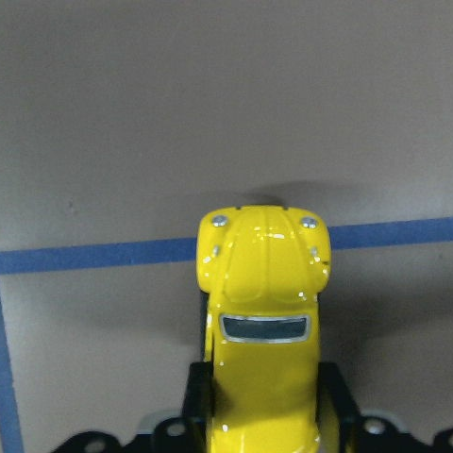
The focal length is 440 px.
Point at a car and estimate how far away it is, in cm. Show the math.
Position in the image: (263, 260)
Edge pixels: (204, 329), (318, 329)
Size in the image = 318 - 204 = 114 px
Physical size ~ 3.9 cm
Depth = focal length * physical size / size in the image = 440 * 3.9 / 114 = 15.1 cm
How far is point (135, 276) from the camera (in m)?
0.19
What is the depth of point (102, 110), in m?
0.18
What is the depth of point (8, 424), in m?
0.20
